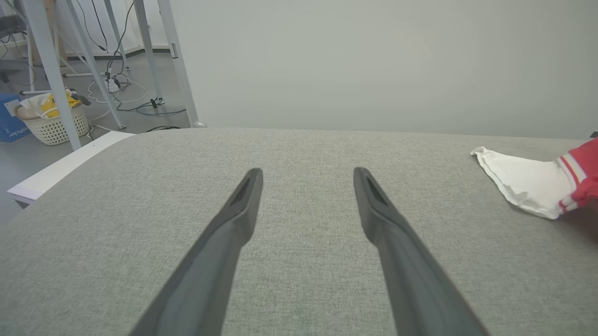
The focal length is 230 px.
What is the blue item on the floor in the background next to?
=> It is next to a light-coloured basket.
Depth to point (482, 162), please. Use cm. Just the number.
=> 30.5
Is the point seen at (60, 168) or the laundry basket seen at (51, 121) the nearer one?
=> point seen at (60, 168)
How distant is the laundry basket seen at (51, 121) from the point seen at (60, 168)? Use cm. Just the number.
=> 59.9
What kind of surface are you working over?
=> A flat, grey, fabric-like surface
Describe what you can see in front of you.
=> Your two gripper fingers reach over a broad, mostly empty grey surface, with a red and white cloth at its right edge. A pale panel stands behind the surface. On the left, the floor beyond holds a basket, a blue item, some metal legs and loose cables.
